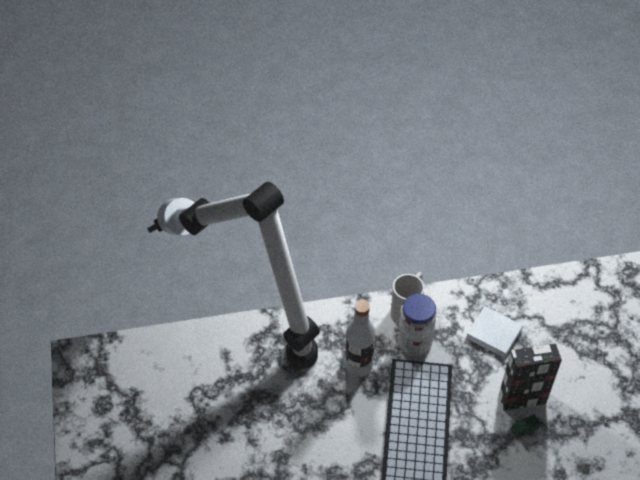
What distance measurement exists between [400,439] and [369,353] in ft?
0.614

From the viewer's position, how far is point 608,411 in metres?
2.226

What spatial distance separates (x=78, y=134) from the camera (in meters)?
3.747

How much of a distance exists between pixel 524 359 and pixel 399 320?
0.298 m

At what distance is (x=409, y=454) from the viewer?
2.149 m

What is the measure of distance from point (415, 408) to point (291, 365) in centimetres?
28.3

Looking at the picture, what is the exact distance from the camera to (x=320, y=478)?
2136mm

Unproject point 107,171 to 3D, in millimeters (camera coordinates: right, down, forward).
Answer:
(-731, -236, 3644)

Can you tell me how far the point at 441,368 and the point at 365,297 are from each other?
0.250 meters

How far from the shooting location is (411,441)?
2.167 m

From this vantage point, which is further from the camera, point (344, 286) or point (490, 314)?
point (344, 286)

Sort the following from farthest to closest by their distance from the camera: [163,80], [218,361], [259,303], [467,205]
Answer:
[163,80] > [467,205] > [259,303] > [218,361]

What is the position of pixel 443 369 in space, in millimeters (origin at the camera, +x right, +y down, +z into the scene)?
(264, 277, 2268)

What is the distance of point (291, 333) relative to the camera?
7.223ft

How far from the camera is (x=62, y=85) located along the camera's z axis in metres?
3.893

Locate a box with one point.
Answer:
[529, 376]

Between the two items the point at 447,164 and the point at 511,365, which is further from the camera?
the point at 447,164

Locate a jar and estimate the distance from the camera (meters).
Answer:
(416,324), 2.206 meters

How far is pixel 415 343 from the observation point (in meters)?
2.258
